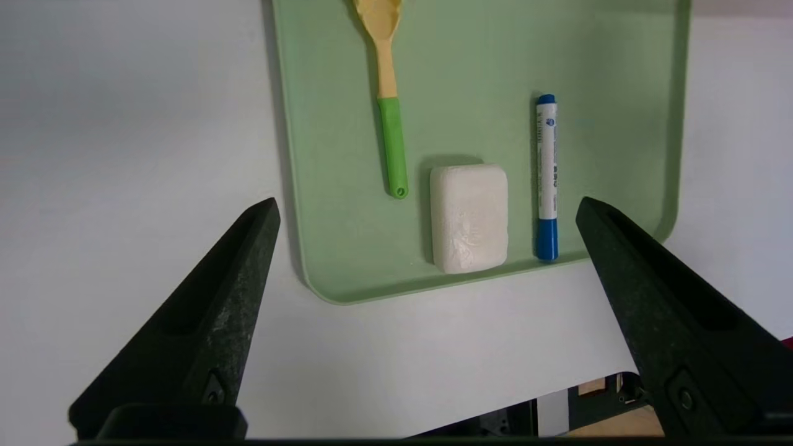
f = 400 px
Query: With the gripper opened to 10 cm, will the soap fit between the fingers?
Result: yes
Query: How far is the blue-capped whiteboard marker @ (546, 101) from the tray @ (486, 54)? Give it in cm. Leave out the unit.
Result: 6.4
